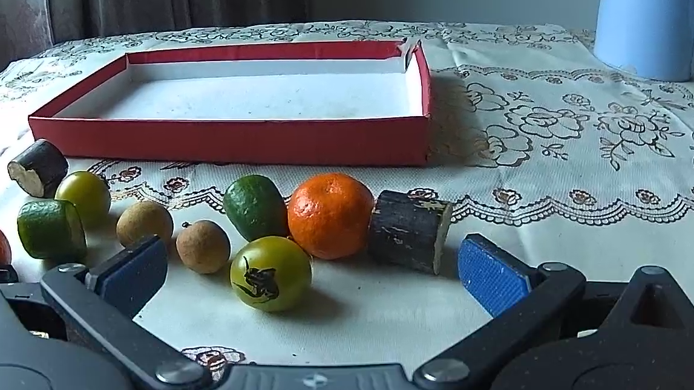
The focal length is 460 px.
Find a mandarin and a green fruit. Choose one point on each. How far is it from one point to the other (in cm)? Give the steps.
Mandarin: pixel (329, 212), depth ≈ 20.6 cm
Green fruit: pixel (255, 207), depth ≈ 22.3 cm
Difference in the image plane ≈ 3.6 cm
Depth difference = 22.3 - 20.6 = 1.7 cm
Straight-line distance = √(difference in the image plane² + depth difference²) = √(3.6² + 1.7²) = 4.0 cm
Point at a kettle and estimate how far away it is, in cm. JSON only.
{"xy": [651, 26], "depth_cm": 42.0}
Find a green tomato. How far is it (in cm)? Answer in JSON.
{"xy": [80, 187], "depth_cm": 24.0}
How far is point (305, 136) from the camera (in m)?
0.288
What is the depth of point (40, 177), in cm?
27.0
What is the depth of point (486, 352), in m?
0.060
